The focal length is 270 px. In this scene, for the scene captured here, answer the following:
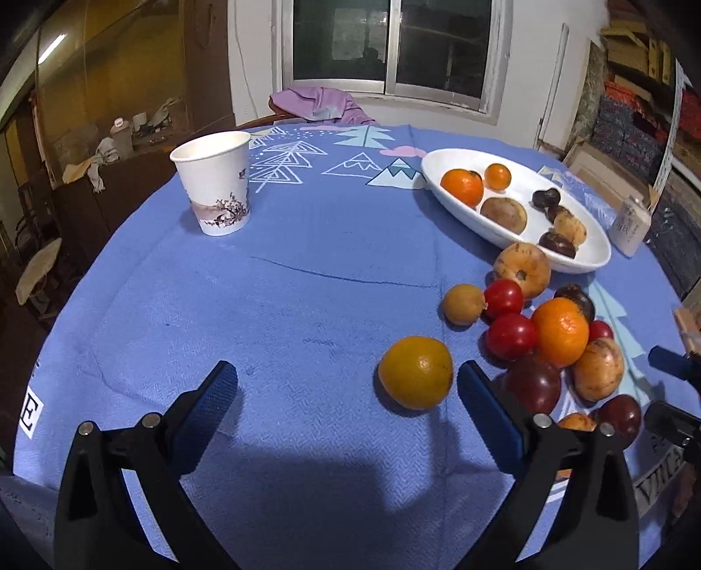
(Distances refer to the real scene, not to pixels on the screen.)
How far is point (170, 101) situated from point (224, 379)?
139.9 centimetres

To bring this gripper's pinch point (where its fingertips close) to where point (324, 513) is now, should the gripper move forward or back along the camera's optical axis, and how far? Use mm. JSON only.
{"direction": "back", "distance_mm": 38}

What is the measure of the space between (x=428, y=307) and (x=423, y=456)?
0.325ft

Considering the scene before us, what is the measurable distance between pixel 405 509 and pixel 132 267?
10.71 inches

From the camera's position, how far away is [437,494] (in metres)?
0.098

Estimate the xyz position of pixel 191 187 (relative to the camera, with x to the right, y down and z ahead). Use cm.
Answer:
(-13.0, -8.5, 18.9)

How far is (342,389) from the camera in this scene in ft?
0.455

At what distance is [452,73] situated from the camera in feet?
3.328

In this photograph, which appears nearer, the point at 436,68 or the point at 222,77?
the point at 222,77

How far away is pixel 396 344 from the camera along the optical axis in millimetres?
126

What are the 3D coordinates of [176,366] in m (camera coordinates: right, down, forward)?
(-0.104, 0.048, 0.137)

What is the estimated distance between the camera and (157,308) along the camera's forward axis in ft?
0.541

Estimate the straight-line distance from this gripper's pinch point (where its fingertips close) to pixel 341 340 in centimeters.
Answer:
3.0

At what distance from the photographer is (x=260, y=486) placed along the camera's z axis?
0.099 metres

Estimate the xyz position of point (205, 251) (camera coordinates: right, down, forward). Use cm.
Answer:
(-12.3, -3.3, 21.2)

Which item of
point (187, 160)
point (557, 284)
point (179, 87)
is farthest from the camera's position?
point (179, 87)

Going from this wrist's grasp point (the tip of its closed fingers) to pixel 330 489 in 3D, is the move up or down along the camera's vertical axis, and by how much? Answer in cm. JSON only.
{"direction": "down", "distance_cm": 5.9}

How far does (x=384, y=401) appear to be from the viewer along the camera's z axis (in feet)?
0.441

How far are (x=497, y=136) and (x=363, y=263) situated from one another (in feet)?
4.859

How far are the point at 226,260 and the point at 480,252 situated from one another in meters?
0.221

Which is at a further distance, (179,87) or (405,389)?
(179,87)

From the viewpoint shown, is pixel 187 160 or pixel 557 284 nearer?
pixel 187 160

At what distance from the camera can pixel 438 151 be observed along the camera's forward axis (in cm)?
30.7

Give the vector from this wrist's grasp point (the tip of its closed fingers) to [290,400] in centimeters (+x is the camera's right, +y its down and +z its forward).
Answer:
(-2.9, 2.4, 0.2)

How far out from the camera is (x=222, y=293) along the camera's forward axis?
0.593 feet

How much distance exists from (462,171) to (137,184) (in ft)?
3.750

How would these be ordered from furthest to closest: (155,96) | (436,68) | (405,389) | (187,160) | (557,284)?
(436,68) > (155,96) > (557,284) > (187,160) > (405,389)
